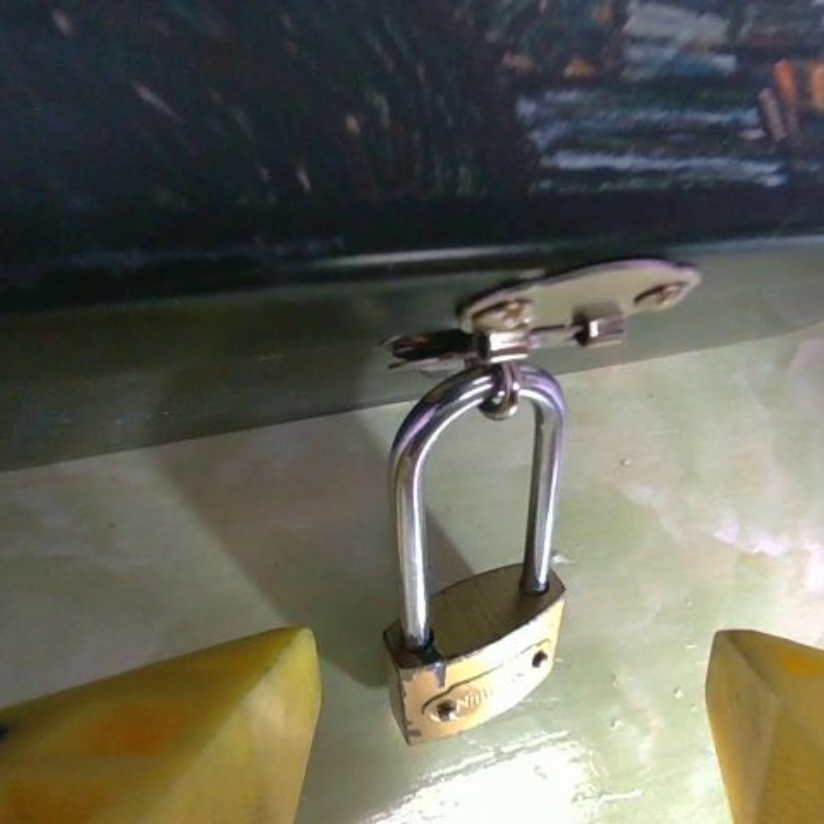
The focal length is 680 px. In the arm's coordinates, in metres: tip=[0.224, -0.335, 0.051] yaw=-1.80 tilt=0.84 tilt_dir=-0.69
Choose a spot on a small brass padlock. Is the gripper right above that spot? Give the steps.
Small brass padlock: at (471, 663)
Going straight down, the gripper lands at: (483, 617)
Offset right in the image ≈ -0.002 m
Offset up in the image ≈ -0.007 m
Image right, in the arm's axes = (cos(yaw), sin(yaw)) = (cos(-1.80), sin(-1.80)) = (-0.227, -0.974)
Image up, in the arm's axes = (-sin(yaw), cos(yaw)) = (0.974, -0.227)
Move = offset right × image right + offset up × image up = -0.002 × (-0.227, -0.974) + (-0.007) × (0.974, -0.227) = (-0.006, 0.004) m
New position = tip + move = (0.224, -0.335) + (-0.006, 0.004) = (0.218, -0.331) m
Distance to move = √((-0.006)² + 0.004²) = 0.007 m
Lined up (within 0.02 m)? 0.007 < 0.02, so yes
